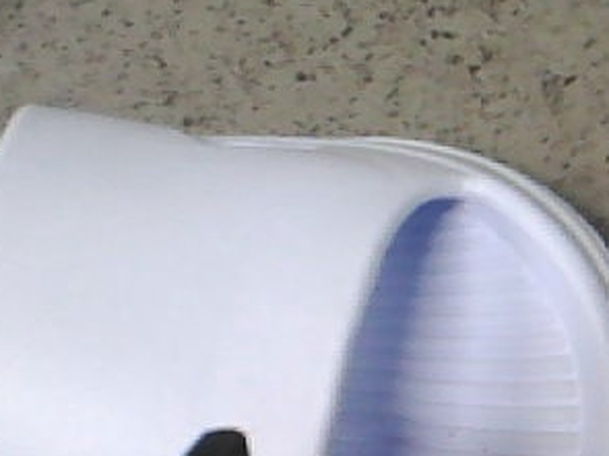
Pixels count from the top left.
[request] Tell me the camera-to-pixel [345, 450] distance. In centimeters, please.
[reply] About 17.0 cm
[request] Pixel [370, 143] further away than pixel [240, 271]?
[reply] Yes
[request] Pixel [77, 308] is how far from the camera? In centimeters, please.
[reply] About 17.9 cm
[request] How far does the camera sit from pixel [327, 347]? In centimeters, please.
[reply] About 16.7 cm
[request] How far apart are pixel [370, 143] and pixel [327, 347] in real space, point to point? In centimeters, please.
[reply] About 5.5 cm
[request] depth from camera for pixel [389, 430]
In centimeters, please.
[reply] About 18.0 cm
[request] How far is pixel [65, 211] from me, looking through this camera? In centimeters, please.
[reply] About 18.9 cm
